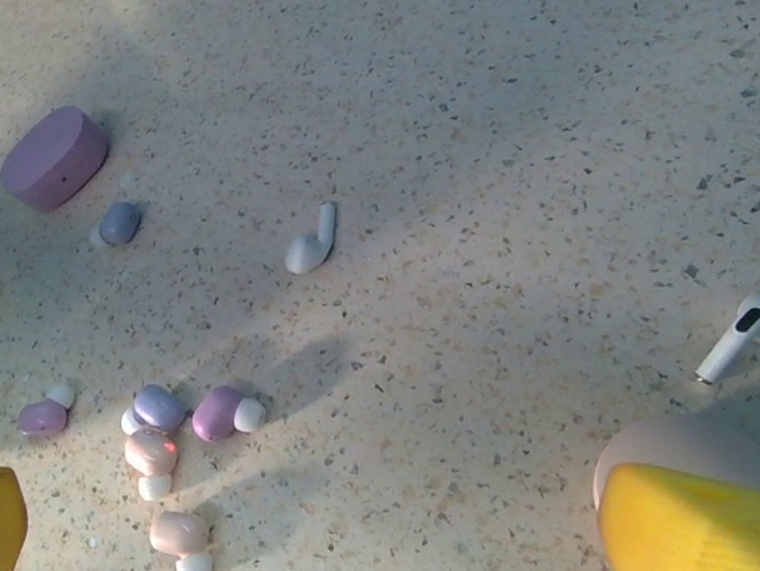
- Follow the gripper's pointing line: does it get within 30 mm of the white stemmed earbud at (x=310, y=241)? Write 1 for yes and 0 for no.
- 1
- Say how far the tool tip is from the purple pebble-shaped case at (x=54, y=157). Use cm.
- 26.3 cm
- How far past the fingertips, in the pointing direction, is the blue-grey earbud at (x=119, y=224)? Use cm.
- 19.3 cm
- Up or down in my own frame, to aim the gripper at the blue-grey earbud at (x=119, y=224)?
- down
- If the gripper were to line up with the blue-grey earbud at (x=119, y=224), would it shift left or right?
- left
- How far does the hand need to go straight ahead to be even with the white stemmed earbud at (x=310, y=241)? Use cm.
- 14.5 cm
